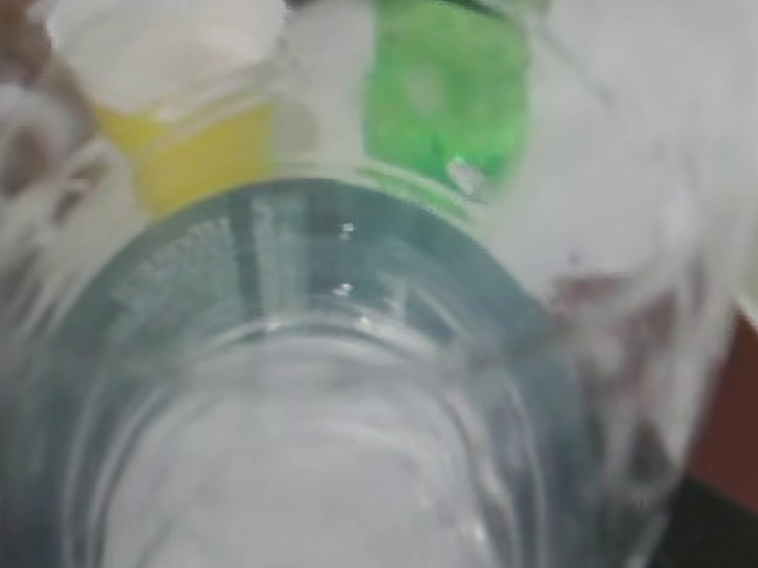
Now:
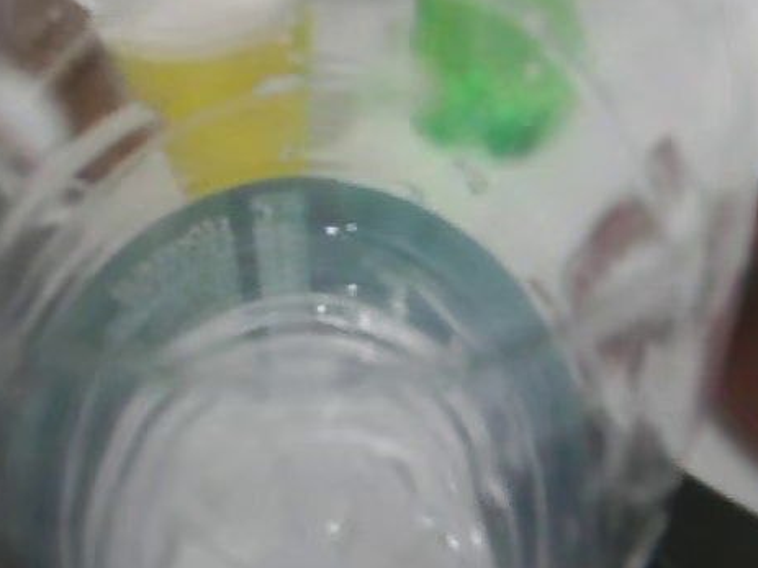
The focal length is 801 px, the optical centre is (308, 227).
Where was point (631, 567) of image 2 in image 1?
on the gripper
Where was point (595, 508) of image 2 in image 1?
on the gripper
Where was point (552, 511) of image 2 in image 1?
on the gripper
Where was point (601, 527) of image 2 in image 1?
on the gripper
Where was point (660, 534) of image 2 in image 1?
on the gripper
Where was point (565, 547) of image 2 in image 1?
on the gripper
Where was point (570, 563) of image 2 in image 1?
on the gripper
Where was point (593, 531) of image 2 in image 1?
on the gripper
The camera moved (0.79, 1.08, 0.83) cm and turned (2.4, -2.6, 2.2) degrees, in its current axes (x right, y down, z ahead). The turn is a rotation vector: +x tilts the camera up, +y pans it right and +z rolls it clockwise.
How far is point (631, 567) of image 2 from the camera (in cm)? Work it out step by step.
In image 1: it moves with the camera, so can't triangulate
Estimated depth ≈ 6.5 cm
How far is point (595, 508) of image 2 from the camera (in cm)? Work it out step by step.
In image 1: it moves with the camera, so can't triangulate
Estimated depth ≈ 7.8 cm
